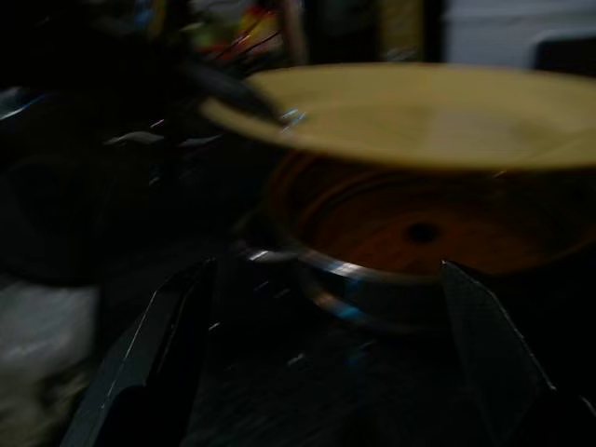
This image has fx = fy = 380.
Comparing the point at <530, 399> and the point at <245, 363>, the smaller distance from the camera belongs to the point at <530, 399>.
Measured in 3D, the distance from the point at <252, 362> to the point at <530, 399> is 5.2 in.
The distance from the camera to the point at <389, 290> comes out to 6.4 in.
